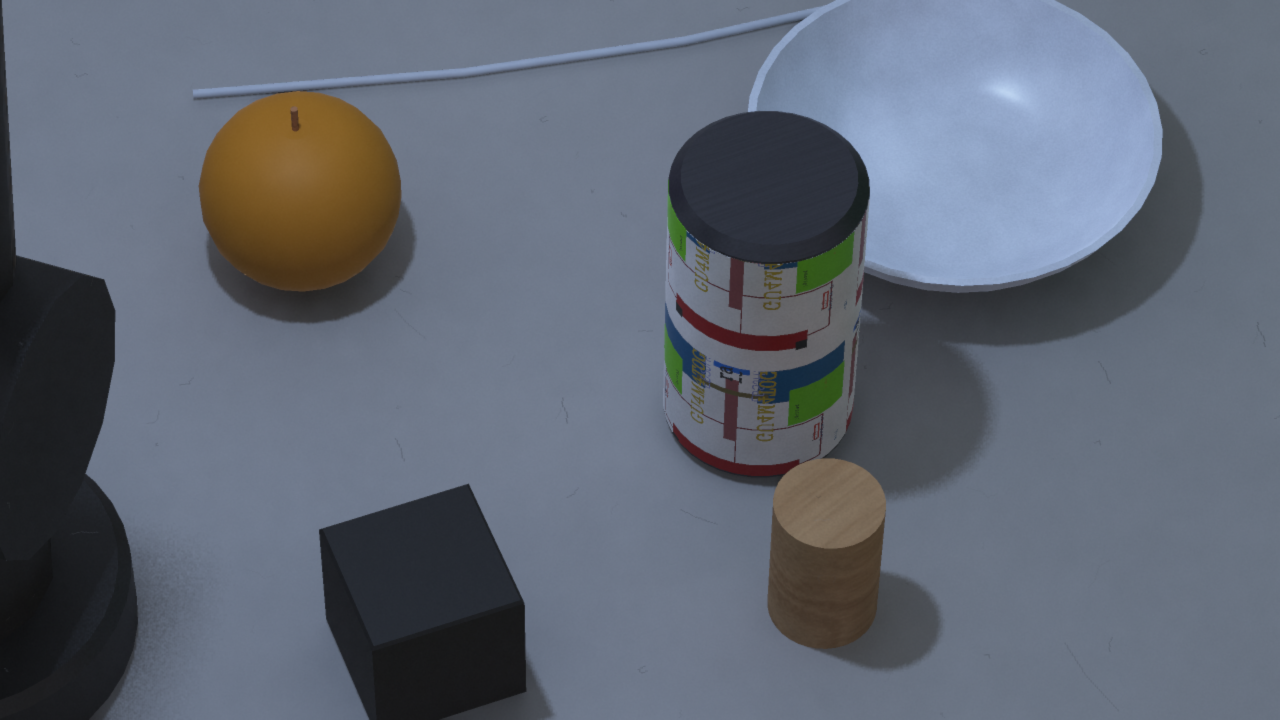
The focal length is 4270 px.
The block at pixel 424,608 is at a depth of one hundred thirty-seven centimetres.
The distance between the lens and the can at pixel 763,291 is one hundred thirty-eight centimetres.
The camera is separated from the bowl at pixel 975,132 by one hundred fifty-six centimetres.
The cylinder at pixel 825,553 appears at a camera distance of one hundred thirty-eight centimetres.
As far as I can tell, the spot at pixel 162,480 is one hundred forty-six centimetres from the camera.
The Euclidean distance from the bowl at pixel 975,132 to the cylinder at pixel 825,553 measures twenty-four centimetres.
The camera is separated from the spot at pixel 251,277 by one hundred fifty centimetres.
